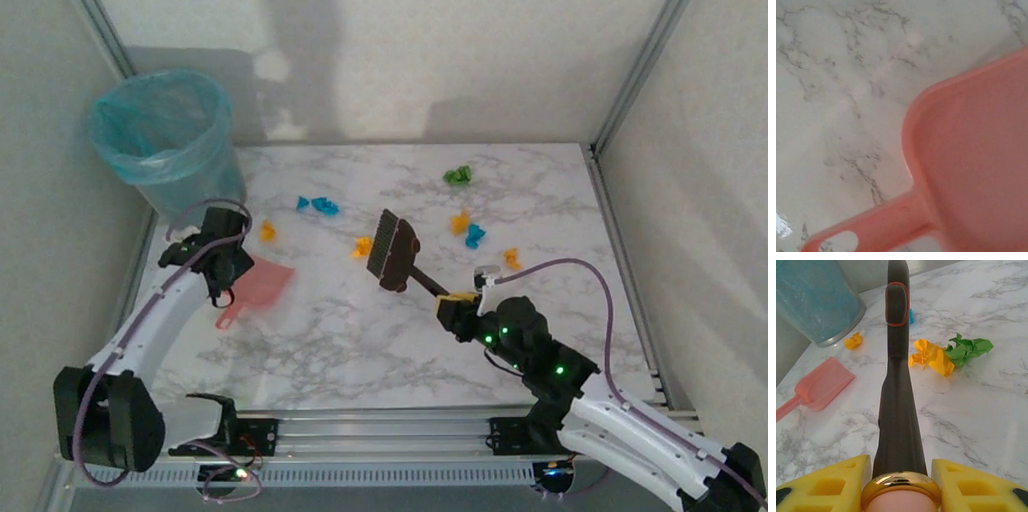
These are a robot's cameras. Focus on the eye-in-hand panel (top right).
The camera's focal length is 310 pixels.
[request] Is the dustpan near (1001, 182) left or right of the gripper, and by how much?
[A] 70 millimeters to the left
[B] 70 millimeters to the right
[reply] B
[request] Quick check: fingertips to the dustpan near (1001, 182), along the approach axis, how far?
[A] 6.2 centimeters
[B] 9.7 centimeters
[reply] B
